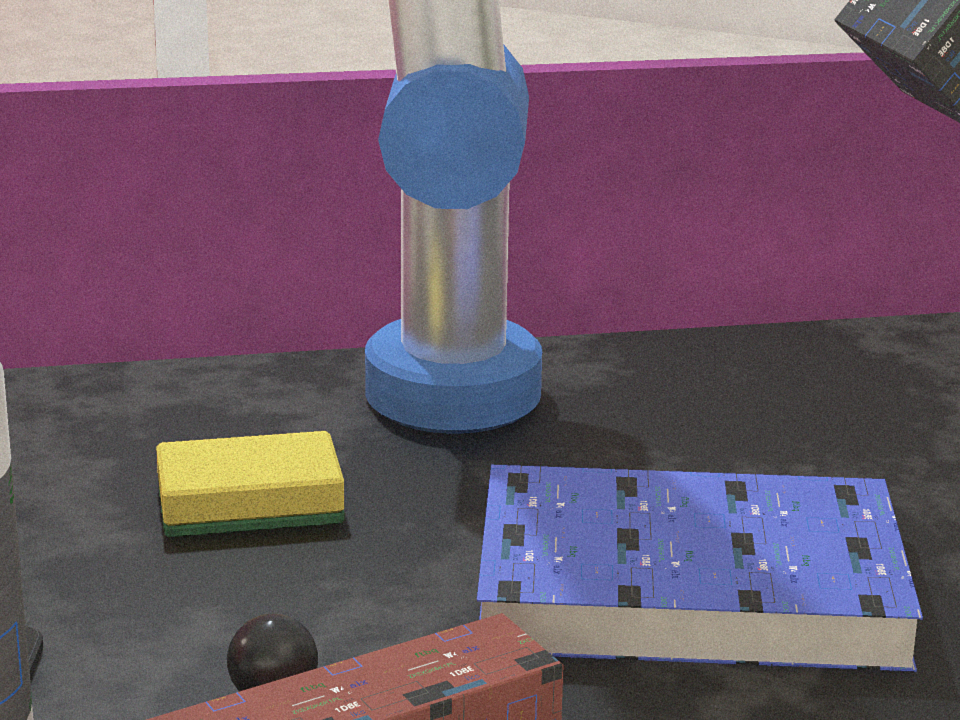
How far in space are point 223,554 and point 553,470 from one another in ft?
0.565

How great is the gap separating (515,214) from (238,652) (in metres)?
0.607

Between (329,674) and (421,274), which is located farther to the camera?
(421,274)

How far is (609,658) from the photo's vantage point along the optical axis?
3.124ft

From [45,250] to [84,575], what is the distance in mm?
429

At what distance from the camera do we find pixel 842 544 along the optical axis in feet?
3.268

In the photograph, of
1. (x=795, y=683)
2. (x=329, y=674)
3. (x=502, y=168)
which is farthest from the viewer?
(x=502, y=168)

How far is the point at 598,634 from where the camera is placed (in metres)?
0.949

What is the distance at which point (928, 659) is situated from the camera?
37.64 inches

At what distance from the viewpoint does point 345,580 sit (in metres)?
1.014

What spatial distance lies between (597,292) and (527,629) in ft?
1.838

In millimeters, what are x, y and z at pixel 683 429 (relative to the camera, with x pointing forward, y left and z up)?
(1175, -115, -39)

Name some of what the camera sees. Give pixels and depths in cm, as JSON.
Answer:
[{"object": "ball", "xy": [270, 651], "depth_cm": 89.2}]

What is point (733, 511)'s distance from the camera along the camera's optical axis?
1.025m

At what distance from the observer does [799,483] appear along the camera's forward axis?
1054mm

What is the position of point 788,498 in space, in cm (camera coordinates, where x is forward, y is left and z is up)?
(103.9, -15.4, -6.9)

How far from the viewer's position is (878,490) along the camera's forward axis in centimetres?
104.8

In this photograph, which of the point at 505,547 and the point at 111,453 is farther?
the point at 111,453
